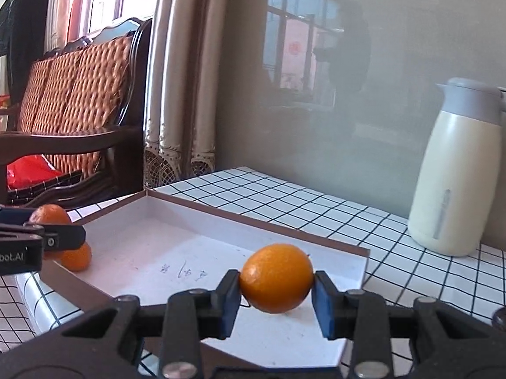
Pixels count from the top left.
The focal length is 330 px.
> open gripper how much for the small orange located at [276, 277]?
about 0.03 meters
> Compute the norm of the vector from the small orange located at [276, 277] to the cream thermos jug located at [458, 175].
about 0.41 meters
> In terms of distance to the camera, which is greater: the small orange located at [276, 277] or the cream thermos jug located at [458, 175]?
the cream thermos jug
